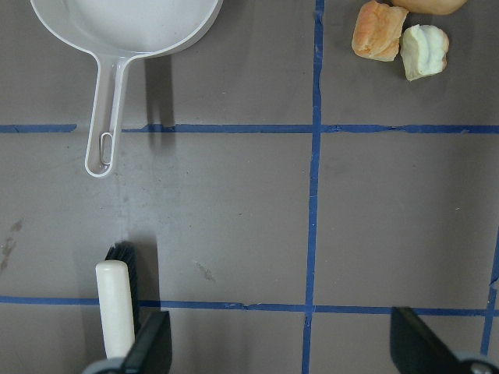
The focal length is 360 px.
Along the approach axis, how far is the stiff white plastic dustpan ahead of the jaws?
300mm

Report the horizontal and vertical correction that brings the gripper in line with the stiff white plastic dustpan.
170mm left, 213mm up

